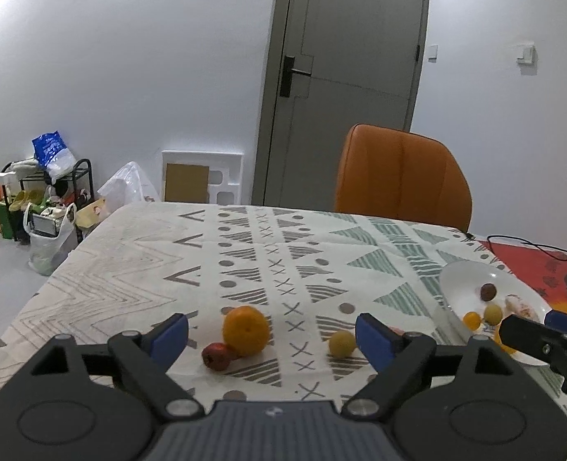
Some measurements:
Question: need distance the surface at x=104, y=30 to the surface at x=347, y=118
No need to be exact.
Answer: 150 cm

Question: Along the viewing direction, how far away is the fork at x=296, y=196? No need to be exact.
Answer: no fork in view

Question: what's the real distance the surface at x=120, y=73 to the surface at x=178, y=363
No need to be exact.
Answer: 172 cm

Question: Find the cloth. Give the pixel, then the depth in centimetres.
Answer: x=234, y=258, 39 cm

